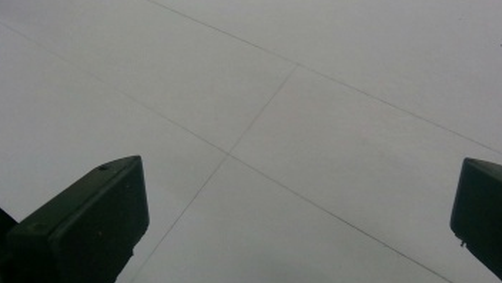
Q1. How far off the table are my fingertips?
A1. 84 millimeters.

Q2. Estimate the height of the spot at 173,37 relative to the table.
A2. 0 millimeters.

